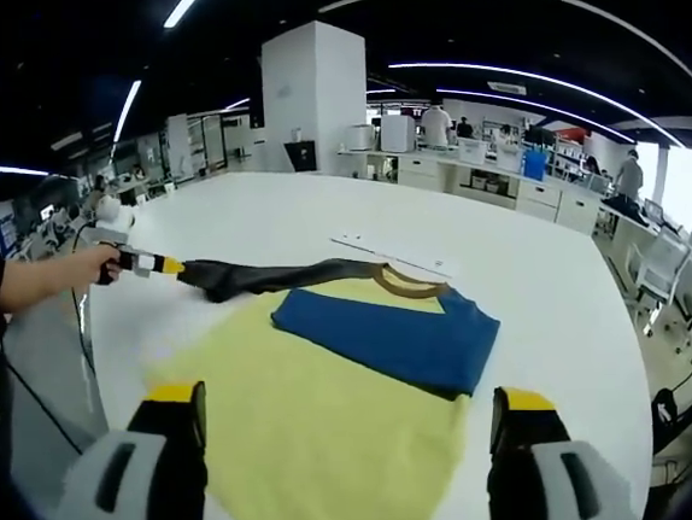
The white table @ x=282, y=209 is farther from the camera than the white strip @ x=391, y=251 by 11.8 inches.
Between the spot at x=279, y=174 and the tan collar @ x=409, y=282, the object deeper in the scene is the spot at x=279, y=174.
The spot at x=263, y=471 sits 6.6 inches from the camera.
Looking at the spot at x=464, y=346 and the spot at x=428, y=261, what sits nearer the lens is the spot at x=464, y=346.
